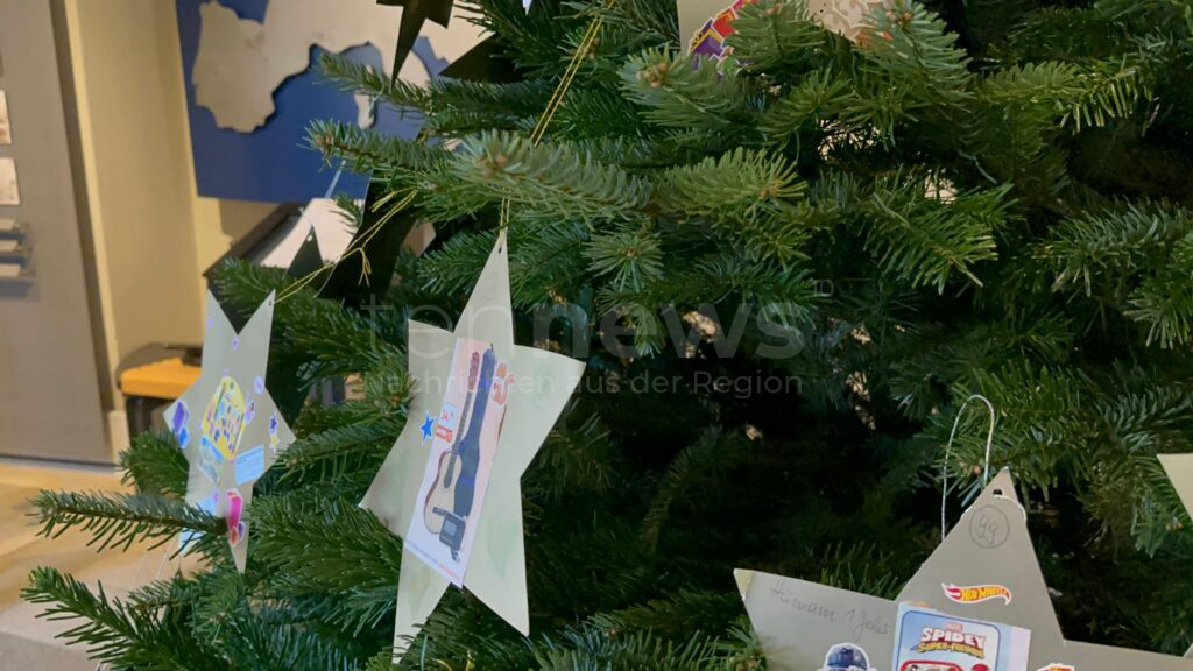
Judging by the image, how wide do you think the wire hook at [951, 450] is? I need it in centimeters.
2.4
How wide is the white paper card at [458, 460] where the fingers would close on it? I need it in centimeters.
4.5
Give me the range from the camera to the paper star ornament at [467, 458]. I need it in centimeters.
70.4
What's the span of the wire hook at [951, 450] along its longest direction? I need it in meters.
0.076
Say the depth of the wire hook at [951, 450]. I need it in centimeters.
61.6
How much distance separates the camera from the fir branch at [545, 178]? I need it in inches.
22.9
